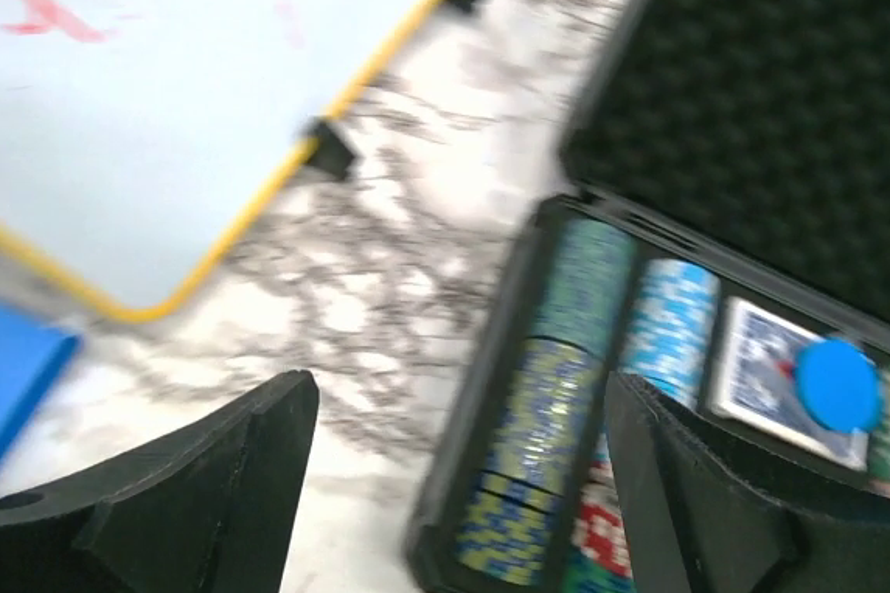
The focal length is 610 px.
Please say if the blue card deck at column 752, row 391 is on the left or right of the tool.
right
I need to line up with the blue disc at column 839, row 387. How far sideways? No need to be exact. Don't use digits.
right: nineteen centimetres
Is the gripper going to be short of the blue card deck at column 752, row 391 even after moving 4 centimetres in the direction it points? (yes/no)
yes
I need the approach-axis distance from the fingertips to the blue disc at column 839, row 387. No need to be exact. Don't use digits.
nine centimetres
